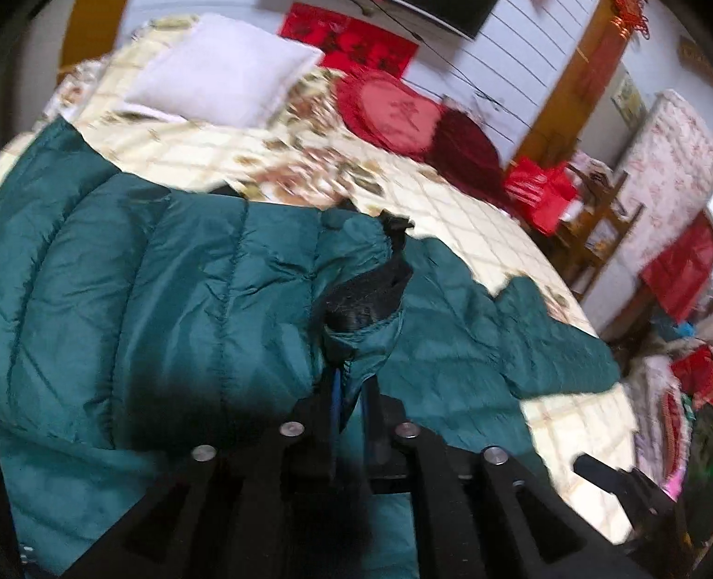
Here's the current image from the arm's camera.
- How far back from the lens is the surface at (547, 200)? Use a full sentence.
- The camera is separated from the surface at (547, 200) by 97.6 cm.
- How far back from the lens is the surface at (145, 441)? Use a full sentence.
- The camera is separated from the surface at (145, 441) by 10.0 cm.
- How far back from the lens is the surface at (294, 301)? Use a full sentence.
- The camera is separated from the surface at (294, 301) by 18.7 cm.
